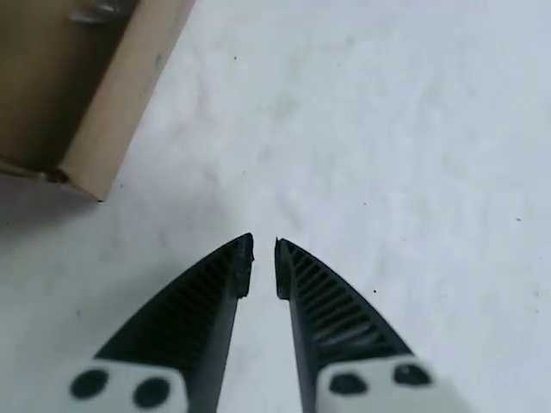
Question: Could you estimate how far point 391,259 is from the camera?
Answer: 17.7 cm

Question: Measured from the camera, is point 49,341 farther than point 306,212?
Answer: no

Question: Depth comparison between point 527,309 and point 258,346: which is farther?
Answer: point 527,309

Question: What is the depth value of point 416,67?
Answer: 19.7 cm

Question: Point 516,224: more than 37 cm from the lens or not?
Answer: no

Question: Next, the distance between point 391,259 and point 306,212.
Answer: 4.5 cm

